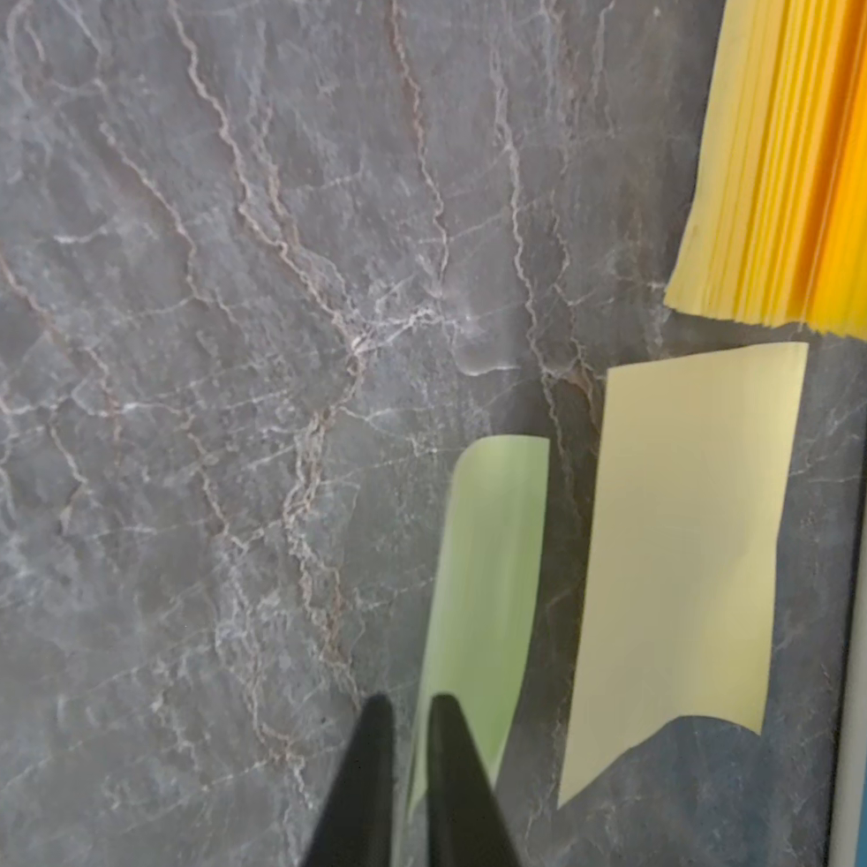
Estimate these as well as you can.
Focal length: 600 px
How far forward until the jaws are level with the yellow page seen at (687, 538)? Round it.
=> The yellow page seen at (687, 538): 6 cm.
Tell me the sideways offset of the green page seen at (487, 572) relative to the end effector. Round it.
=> 2 cm right, approximately.
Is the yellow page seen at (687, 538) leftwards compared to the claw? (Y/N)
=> N
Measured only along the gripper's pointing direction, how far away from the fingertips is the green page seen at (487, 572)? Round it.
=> Approx. 4 cm.
